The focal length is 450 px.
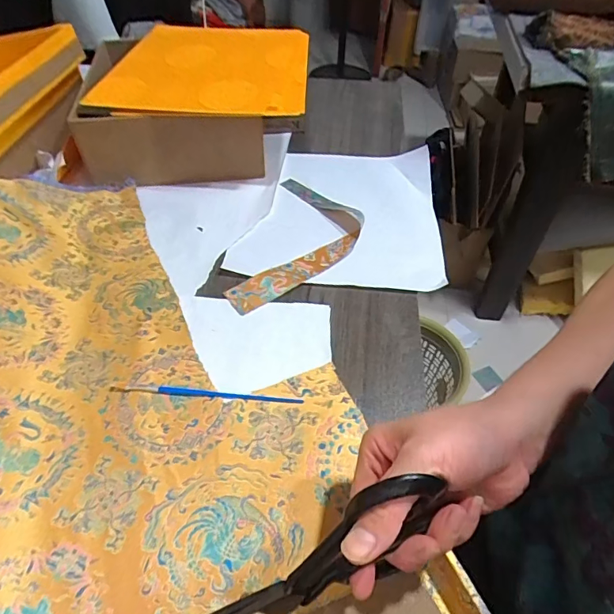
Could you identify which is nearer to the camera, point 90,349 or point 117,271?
point 90,349

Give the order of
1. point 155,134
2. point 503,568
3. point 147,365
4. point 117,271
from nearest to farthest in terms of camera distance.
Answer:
point 503,568 → point 147,365 → point 117,271 → point 155,134

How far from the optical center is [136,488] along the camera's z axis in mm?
339

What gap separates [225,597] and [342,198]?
1.416ft

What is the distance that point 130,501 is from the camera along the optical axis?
0.33 metres

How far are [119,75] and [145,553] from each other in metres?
0.56

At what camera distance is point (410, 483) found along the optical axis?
0.23 m

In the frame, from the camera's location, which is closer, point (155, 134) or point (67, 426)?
point (67, 426)

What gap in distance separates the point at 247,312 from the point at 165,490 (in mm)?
180

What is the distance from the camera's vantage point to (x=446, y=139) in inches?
56.95

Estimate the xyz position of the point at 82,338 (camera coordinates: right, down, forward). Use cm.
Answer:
(-21.2, 3.0, 43.0)

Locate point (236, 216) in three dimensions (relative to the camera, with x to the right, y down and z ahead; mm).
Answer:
(-86, -112, 560)

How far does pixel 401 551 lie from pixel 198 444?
0.592 ft

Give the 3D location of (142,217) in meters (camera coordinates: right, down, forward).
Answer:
(-0.198, -0.108, 0.546)

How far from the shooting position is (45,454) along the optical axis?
0.35 m

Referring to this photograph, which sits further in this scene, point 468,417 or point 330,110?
point 330,110

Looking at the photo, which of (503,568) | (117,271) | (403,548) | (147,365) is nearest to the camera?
(403,548)

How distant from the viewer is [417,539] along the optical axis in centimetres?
24.8

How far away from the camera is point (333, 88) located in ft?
2.46

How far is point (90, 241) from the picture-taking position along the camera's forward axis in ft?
1.70

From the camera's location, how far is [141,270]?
0.49m

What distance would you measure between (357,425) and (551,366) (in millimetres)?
149

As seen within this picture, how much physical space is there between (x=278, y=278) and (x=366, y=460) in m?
0.24
